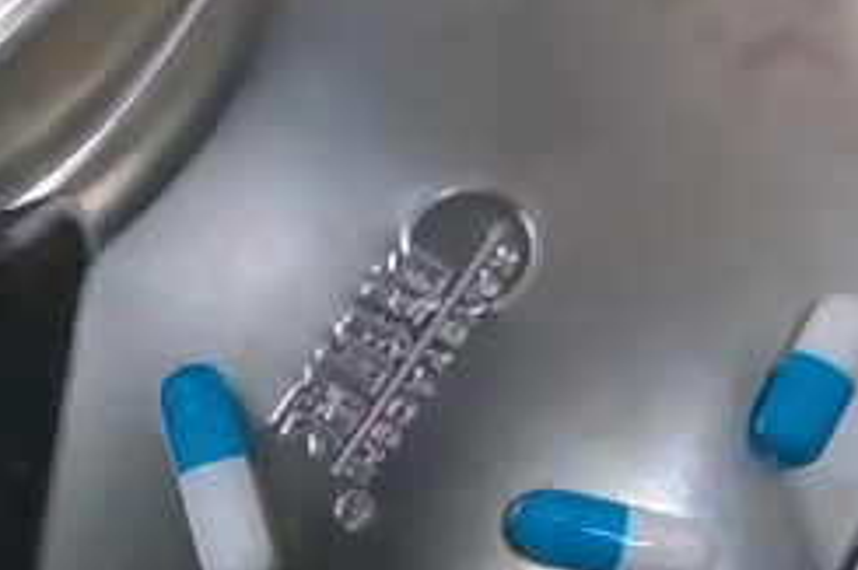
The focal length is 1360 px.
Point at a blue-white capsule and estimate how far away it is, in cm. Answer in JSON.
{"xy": [562, 529], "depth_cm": 13.9}
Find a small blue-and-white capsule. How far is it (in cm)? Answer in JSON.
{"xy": [204, 424], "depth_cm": 14.0}
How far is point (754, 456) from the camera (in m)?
0.144
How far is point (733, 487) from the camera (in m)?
0.143
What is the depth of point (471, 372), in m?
0.148
